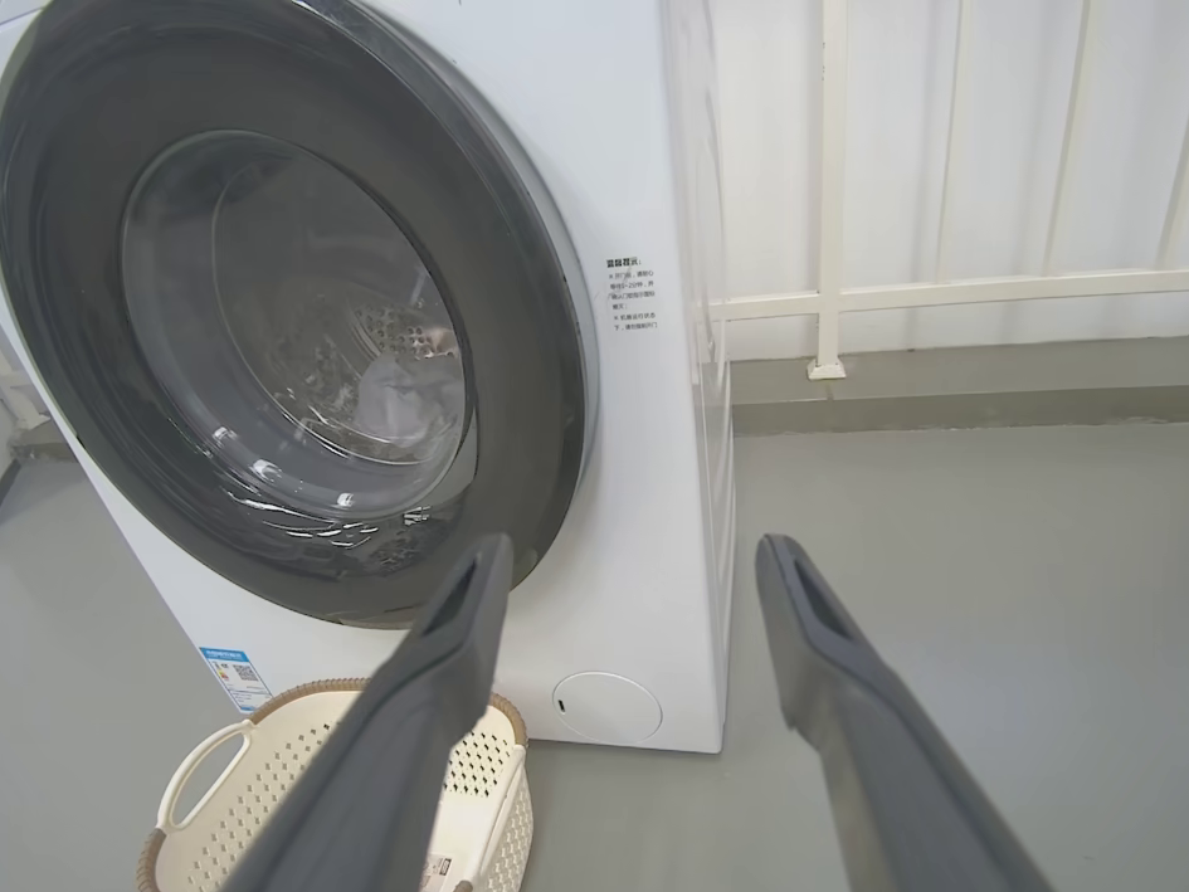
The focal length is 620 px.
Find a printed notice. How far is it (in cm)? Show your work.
Location: (633, 310)
Endpoints: (628, 256), (635, 332)
Apparent size = sqrt((635 - 628)^2 + (332 - 256)^2) = 76 px
Actual size ≈ 4.5 cm
Distance = focal length * actual size / apparent size = 620 * 4.5 / 76 = 36.7 cm
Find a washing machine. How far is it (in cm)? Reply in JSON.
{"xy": [331, 218], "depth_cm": 43.5}
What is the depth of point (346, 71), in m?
0.314
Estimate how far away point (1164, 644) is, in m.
0.621
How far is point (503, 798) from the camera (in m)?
0.454
